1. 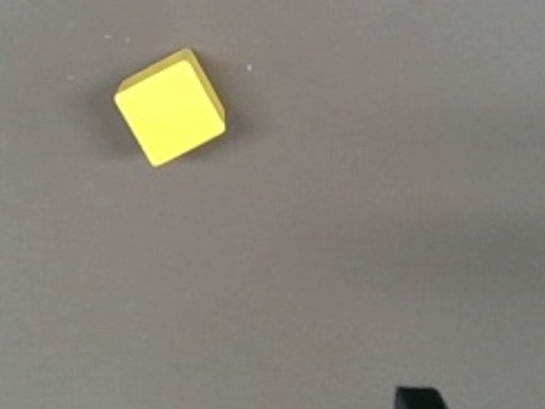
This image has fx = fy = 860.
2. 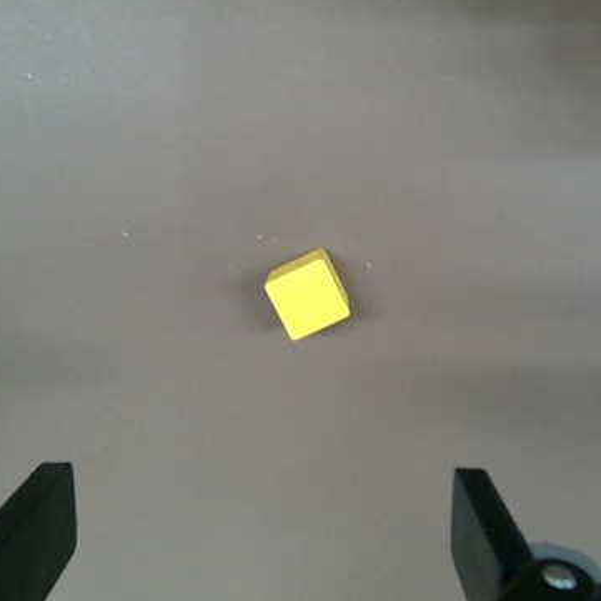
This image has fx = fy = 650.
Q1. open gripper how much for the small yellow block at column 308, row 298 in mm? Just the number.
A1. 55

